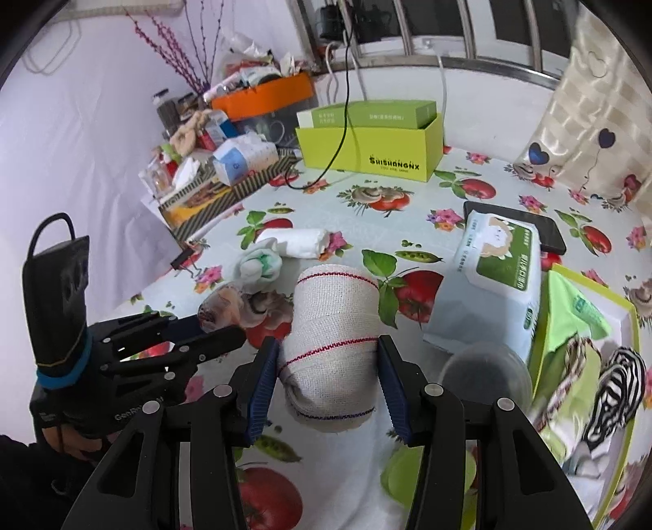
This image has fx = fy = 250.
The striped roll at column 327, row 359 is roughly 4.2 cm across.
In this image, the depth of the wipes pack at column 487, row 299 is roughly 16.2 cm.
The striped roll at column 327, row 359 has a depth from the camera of 9.9 cm.
